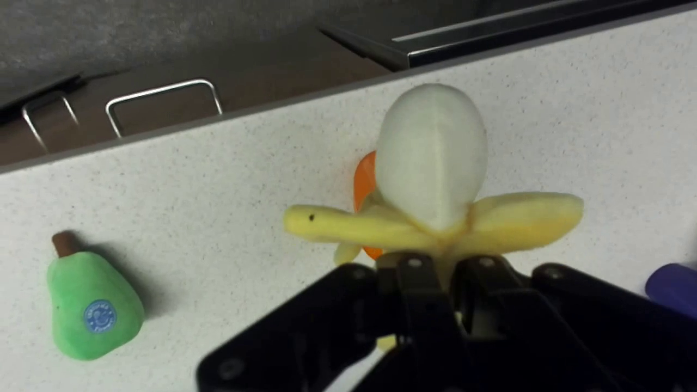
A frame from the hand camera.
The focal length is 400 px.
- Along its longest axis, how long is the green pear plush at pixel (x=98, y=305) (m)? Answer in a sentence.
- Measured end to end, the green pear plush at pixel (x=98, y=305) is approximately 0.076 meters.
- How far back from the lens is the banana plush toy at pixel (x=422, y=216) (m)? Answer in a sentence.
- The banana plush toy at pixel (x=422, y=216) lies at roughly 0.143 meters from the camera.
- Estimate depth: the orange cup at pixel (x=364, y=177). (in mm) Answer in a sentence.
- From the lens, the orange cup at pixel (x=364, y=177) is about 304 millimeters away.
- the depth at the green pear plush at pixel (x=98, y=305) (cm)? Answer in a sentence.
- The camera is separated from the green pear plush at pixel (x=98, y=305) by 29.2 centimeters.
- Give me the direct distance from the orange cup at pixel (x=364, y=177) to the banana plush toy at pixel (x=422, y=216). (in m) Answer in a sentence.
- The distance from the orange cup at pixel (x=364, y=177) to the banana plush toy at pixel (x=422, y=216) is 0.163 meters.
